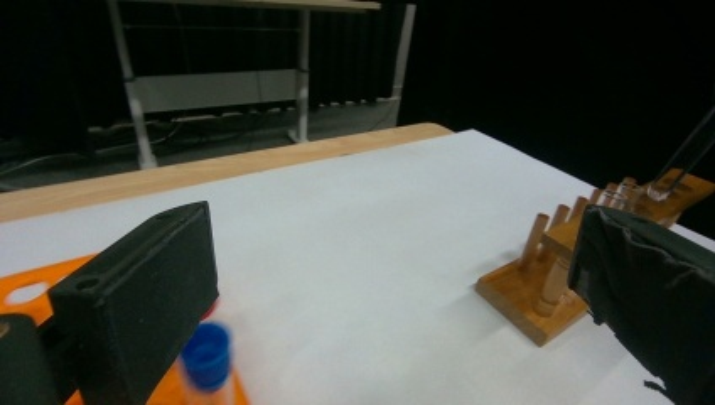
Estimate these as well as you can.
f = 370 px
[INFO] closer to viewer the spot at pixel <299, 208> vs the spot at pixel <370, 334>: spot at pixel <370, 334>
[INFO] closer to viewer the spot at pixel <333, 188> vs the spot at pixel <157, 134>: spot at pixel <333, 188>
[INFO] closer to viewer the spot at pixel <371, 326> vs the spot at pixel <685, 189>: spot at pixel <371, 326>
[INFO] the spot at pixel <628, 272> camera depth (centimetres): 7.2
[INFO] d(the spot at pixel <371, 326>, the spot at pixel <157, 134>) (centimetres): 198.2
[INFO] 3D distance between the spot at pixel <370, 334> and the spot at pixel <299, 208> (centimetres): 17.3
